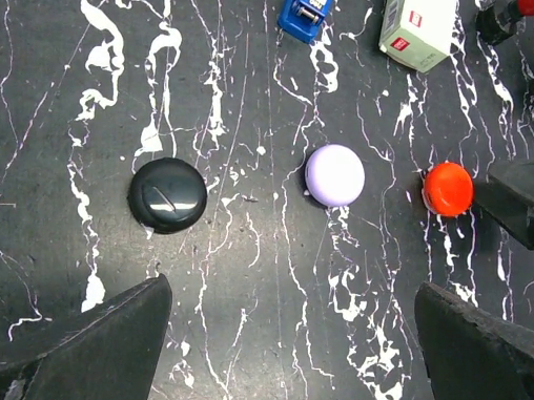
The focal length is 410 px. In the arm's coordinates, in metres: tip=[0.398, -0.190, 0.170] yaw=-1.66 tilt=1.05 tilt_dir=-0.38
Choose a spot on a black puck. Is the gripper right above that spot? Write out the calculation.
Black puck: pixel (168, 189)
Where the gripper would land: (194, 282)
Error right in the picture ≈ -0.022 m
Error up in the picture ≈ 0.059 m
Picture right, in the arm's axes = (cos(yaw), sin(yaw)) = (cos(-1.66), sin(-1.66)) = (-0.089, -0.996)
Picture up, in the arm's axes = (-sin(yaw), cos(yaw)) = (0.996, -0.089)
Move = error right × picture right + error up × picture up = -0.022 × (-0.089, -0.996) + 0.059 × (0.996, -0.089) = (0.061, 0.017) m
Target = tip + move = (0.398, -0.190) + (0.061, 0.017) = (0.459, -0.173) m
Distance to move = √(0.061² + 0.017²) = 0.063 m
Lined up (within 0.02 m)? 0.063 ≥ 0.02, so no
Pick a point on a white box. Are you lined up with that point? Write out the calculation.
White box: pixel (415, 36)
Where the gripper would land: (194, 282)
Error right in the picture ≈ 0.166 m
Error up in the picture ≈ 0.205 m
Picture right, in the arm's axes = (cos(yaw), sin(yaw)) = (cos(-1.66), sin(-1.66)) = (-0.089, -0.996)
Picture up, in the arm's axes = (-sin(yaw), cos(yaw)) = (0.996, -0.089)
Move = error right × picture right + error up × picture up = 0.166 × (-0.089, -0.996) + 0.205 × (0.996, -0.089) = (0.189, -0.184) m
Target = tip + move = (0.398, -0.190) + (0.189, -0.184) = (0.587, -0.374) m
Distance to move = √(0.189² + (-0.184)²) = 0.264 m
Lined up (within 0.02 m)? 0.264 ≥ 0.02, so no
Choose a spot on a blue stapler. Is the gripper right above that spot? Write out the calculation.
Blue stapler: pixel (308, 2)
Where the gripper would land: (194, 282)
Error right in the picture ≈ 0.069 m
Error up in the picture ≈ 0.207 m
Picture right, in the arm's axes = (cos(yaw), sin(yaw)) = (cos(-1.66), sin(-1.66)) = (-0.089, -0.996)
Picture up, in the arm's axes = (-sin(yaw), cos(yaw)) = (0.996, -0.089)
Move = error right × picture right + error up × picture up = 0.069 × (-0.089, -0.996) + 0.207 × (0.996, -0.089) = (0.200, -0.087) m
Target = tip + move = (0.398, -0.190) + (0.200, -0.087) = (0.598, -0.277) m
Distance to move = √(0.200² + (-0.087)²) = 0.218 m
Lined up (within 0.02 m)? 0.218 ≥ 0.02, so no
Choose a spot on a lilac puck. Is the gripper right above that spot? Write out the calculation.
Lilac puck: pixel (334, 170)
Where the gripper would land: (194, 282)
Error right in the picture ≈ 0.099 m
Error up in the picture ≈ 0.085 m
Picture right, in the arm's axes = (cos(yaw), sin(yaw)) = (cos(-1.66), sin(-1.66)) = (-0.089, -0.996)
Picture up, in the arm's axes = (-sin(yaw), cos(yaw)) = (0.996, -0.089)
Move = error right × picture right + error up × picture up = 0.099 × (-0.089, -0.996) + 0.085 × (0.996, -0.089) = (0.076, -0.106) m
Target = tip + move = (0.398, -0.190) + (0.076, -0.106) = (0.474, -0.296) m
Distance to move = √(0.076² + (-0.106)²) = 0.130 m
Lined up (within 0.02 m)? 0.130 ≥ 0.02, so no
